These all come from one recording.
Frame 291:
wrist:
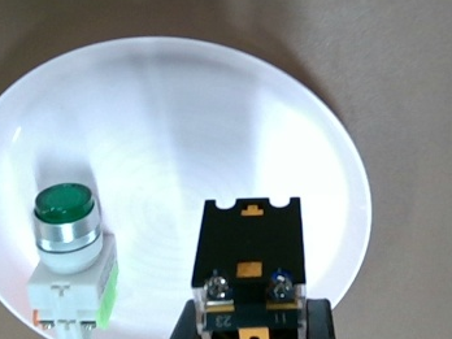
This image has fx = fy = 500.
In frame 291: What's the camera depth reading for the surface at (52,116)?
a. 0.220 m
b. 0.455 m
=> a
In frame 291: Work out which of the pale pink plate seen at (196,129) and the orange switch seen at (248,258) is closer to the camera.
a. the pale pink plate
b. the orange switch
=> b
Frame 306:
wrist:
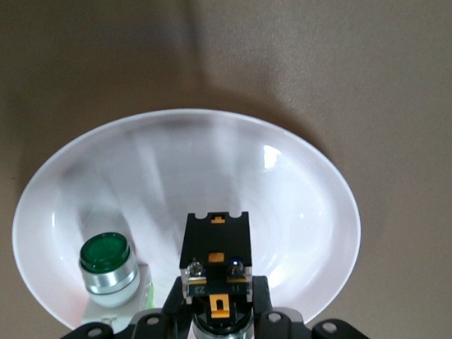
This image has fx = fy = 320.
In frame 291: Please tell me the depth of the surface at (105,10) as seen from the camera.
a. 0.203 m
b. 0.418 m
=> a
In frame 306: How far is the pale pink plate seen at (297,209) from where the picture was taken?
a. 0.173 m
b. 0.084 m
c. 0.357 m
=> a
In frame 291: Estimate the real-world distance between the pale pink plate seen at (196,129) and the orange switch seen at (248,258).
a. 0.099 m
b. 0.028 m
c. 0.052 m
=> a
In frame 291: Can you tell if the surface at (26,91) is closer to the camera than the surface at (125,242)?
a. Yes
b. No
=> a
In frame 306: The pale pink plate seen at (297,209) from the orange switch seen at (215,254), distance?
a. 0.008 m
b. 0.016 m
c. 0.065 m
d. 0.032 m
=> c
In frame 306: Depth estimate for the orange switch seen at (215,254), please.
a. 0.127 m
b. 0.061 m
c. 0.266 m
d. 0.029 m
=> a
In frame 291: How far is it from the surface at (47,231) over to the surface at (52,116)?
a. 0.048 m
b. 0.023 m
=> a
